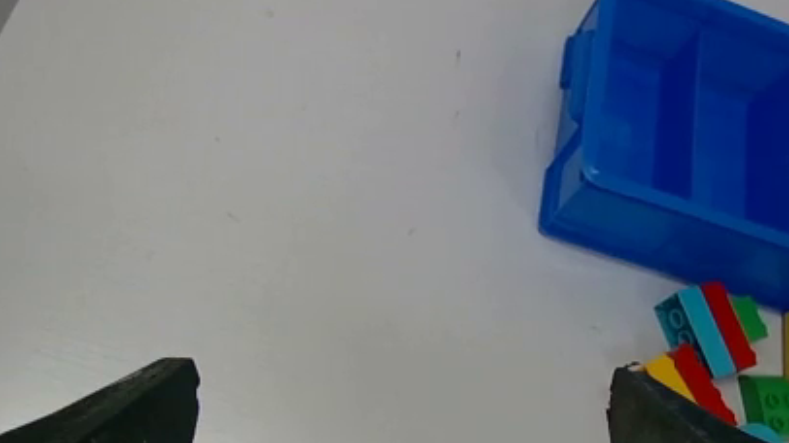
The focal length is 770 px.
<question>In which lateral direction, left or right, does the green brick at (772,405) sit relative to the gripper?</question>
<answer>right</answer>
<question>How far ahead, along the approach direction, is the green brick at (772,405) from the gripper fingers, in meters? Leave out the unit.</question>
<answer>0.192</answer>
